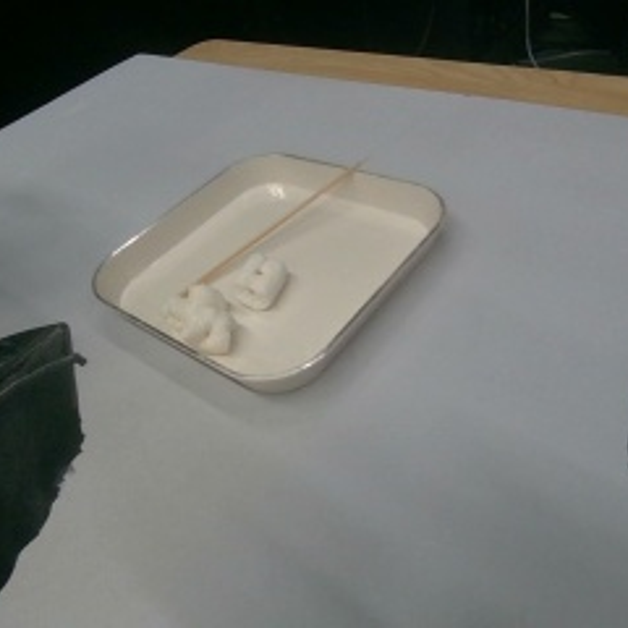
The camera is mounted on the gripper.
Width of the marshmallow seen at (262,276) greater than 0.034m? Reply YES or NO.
NO

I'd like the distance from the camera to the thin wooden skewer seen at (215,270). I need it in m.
0.31m

